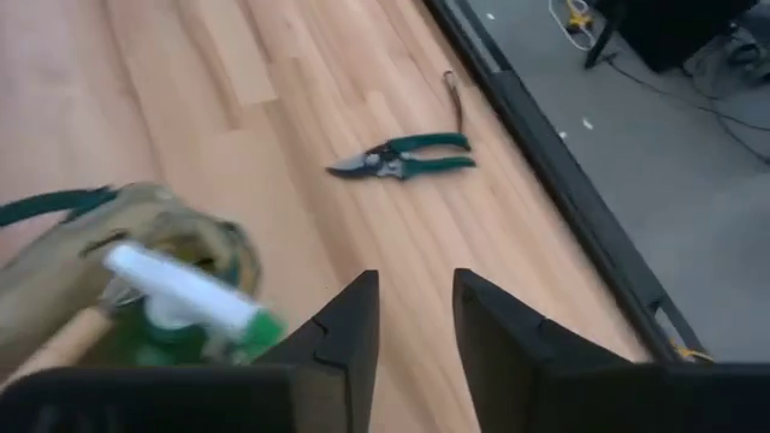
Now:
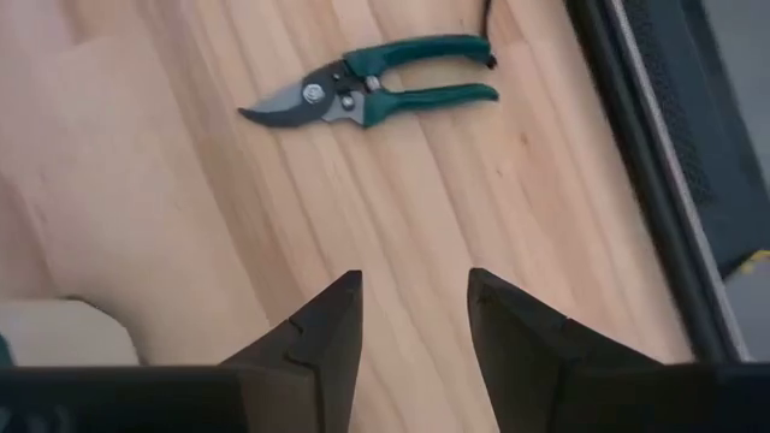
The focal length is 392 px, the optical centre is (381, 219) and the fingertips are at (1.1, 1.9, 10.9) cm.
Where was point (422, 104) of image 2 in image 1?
[434, 167]
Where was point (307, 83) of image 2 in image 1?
[367, 154]
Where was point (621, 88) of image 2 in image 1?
[545, 168]
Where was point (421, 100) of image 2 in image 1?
[434, 164]
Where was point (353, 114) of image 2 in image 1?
[395, 172]
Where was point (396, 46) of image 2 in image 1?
[415, 137]
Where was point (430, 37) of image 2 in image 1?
[433, 133]
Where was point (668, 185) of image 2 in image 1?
[586, 222]
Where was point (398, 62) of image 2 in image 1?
[417, 146]
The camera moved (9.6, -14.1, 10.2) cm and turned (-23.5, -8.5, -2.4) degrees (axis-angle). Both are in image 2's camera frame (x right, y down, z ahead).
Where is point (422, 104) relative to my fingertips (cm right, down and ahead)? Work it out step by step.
Match in image 1: (434, 167)
Lens distortion: small
With the camera's turn undone = (434, 167) rotated by (23.5, 8.5, 2.4) degrees = (516, -19)
Parallax in y = -19 − 104 = -123 px
Pixels from centre = -19 − 219 = -238 px
Depth = (focal length × move down − pixels from centre × move ahead) / parallax = (392 × (-14.1) − (-238) × 10.2) / (-123) = (-5527.2 − (-2427.6)) / (-123) = -3099.6 / (-123) = 25.2 cm
Right of the camera = (x − centre x) × depth / focal length = (422 − 381) × 25.2 / 392 = 2.6 cm
Down from the camera = (y − centre y) × depth / focal length = (104 − 219) × 25.2 / 392 = -7.4 cm
Offset = (right, down, depth) − fingertips = (2.6, -7.4, 25.2) − (1.1, 1.9, 10.9) = (1.5, -9.3, 14.3) cm
Would closing now pinch that exact spot? no
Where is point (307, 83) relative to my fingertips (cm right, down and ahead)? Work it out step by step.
Match in image 1: (367, 154)
Lens distortion: small
With the camera's turn undone = (367, 154) rotated by (23.5, 8.5, 2.4) degrees = (436, -36)
Parallax in x = 436 − 307 = 129 px
Pixels from centre = 436 − 381 = 55 px
Depth = (focal length × move right − pixels from centre × move ahead) / parallax = (392 × 9.6 − 55 × 10.2) / 129 = (3763.2 − 561) / 129 = 3202.2 / 129 = 24.8 cm
Right of the camera = (x − centre x) × depth / focal length = (307 − 381) × 24.8 / 392 = -4.7 cm
Down from the camera = (y − centre y) × depth / focal length = (83 − 219) × 24.8 / 392 = -8.6 cm
Offset = (right, down, depth) − fingertips = (-4.7, -8.6, 24.8) − (1.1, 1.9, 10.9) = (-5.8, -10.5, 13.9) cm
Would closing now pinch that exact spot? no
